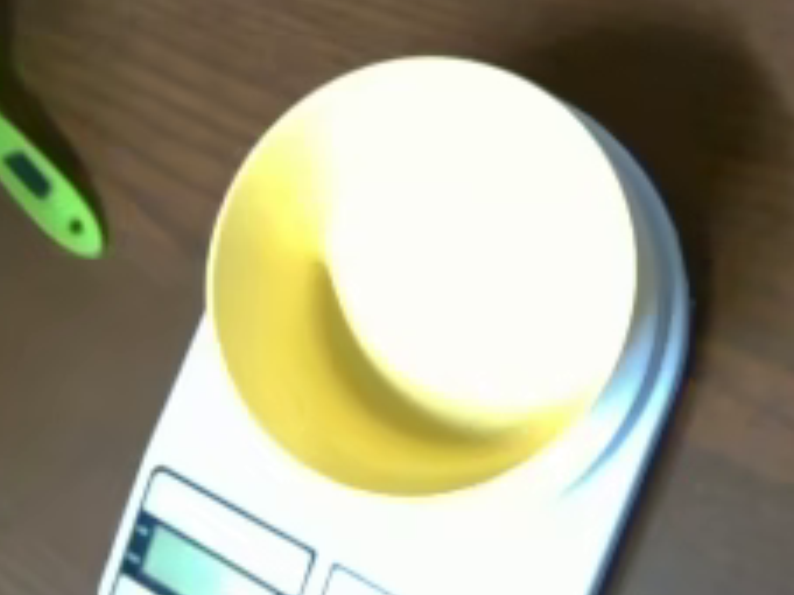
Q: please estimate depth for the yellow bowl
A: 0.339 m
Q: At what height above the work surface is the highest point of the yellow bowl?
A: 0.078 m
